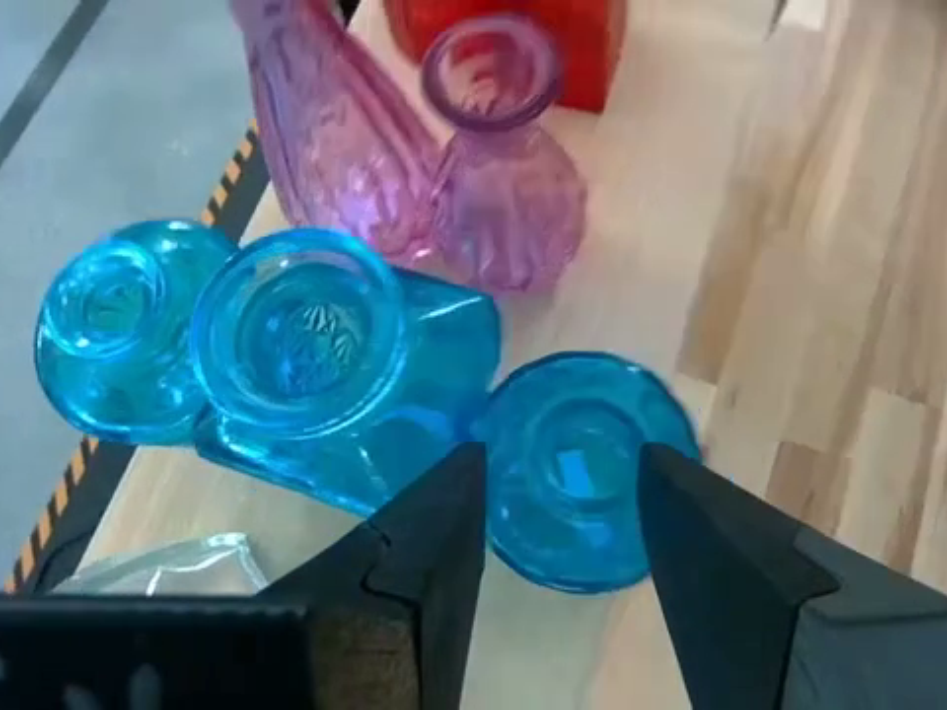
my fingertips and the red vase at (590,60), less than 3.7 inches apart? No
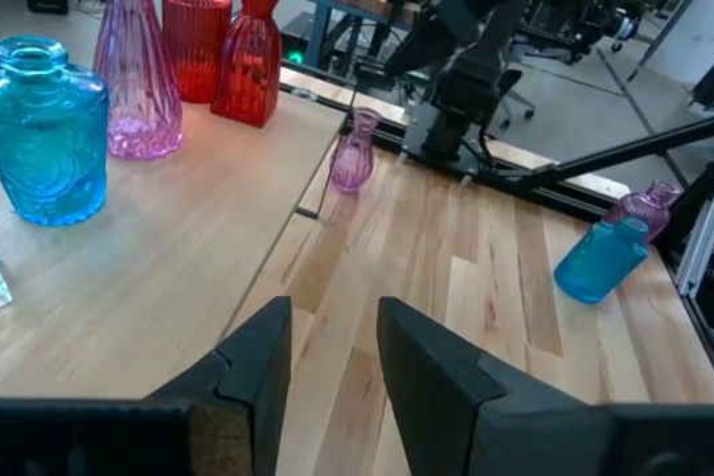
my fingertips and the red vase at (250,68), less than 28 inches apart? Yes
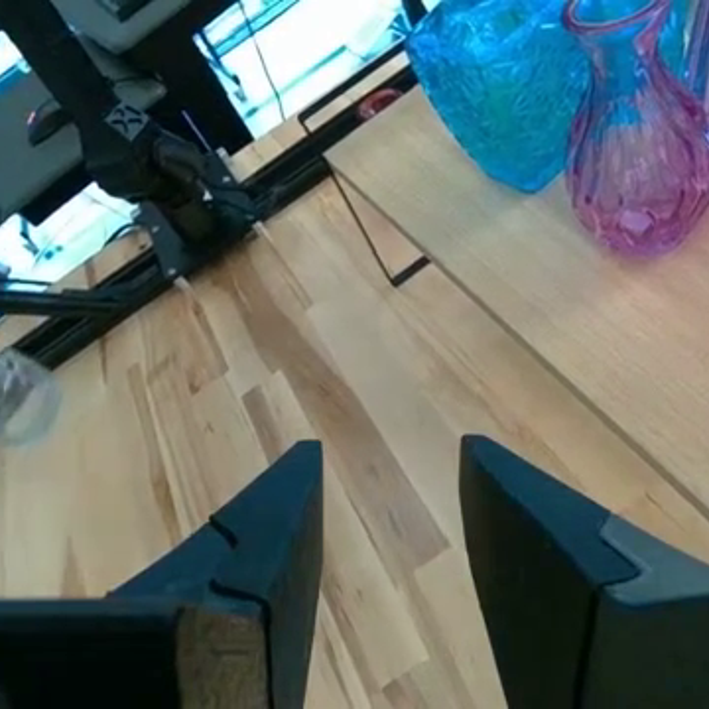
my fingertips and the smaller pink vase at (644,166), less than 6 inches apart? No
